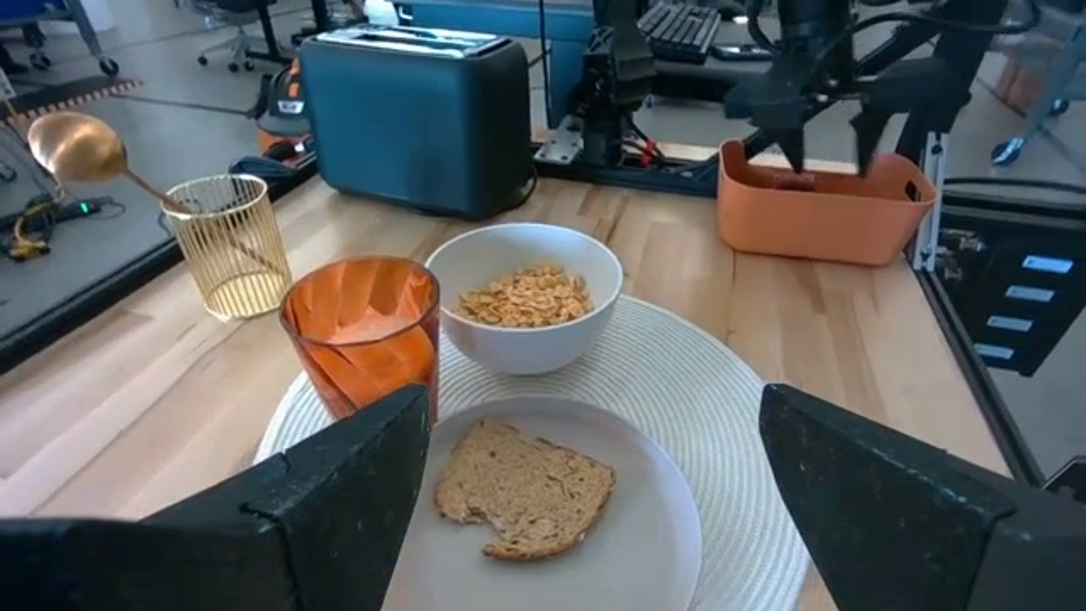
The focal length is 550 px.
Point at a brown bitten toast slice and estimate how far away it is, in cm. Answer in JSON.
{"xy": [521, 486], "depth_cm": 32.8}
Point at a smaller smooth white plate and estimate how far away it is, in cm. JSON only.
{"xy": [654, 508], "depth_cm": 32.2}
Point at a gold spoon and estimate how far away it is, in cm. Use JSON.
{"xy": [77, 151], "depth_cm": 39.1}
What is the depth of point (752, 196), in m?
0.54
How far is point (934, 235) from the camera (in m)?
0.56
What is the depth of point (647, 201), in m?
0.68
